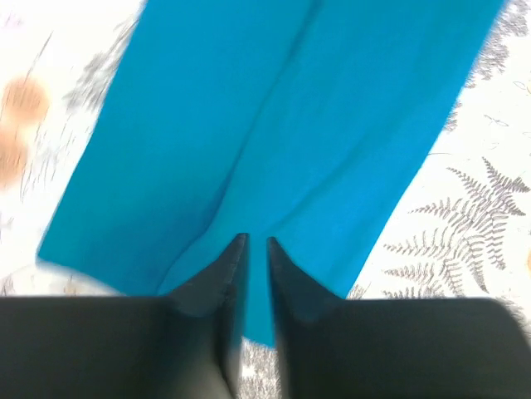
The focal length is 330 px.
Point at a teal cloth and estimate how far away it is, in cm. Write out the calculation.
Position in the image: (283, 120)
Edge pixels: (121, 64), (405, 188)
Size in the image = √((405 − 121)² + (188 − 64)²) = 310 px
True size ≈ 20.6 cm
Depth = focal length × true size ÷ size in the image = 330 × 20.6 ÷ 310 = 21.9 cm
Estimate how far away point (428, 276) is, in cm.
25.0
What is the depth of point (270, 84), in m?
0.208
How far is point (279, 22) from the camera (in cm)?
20.2
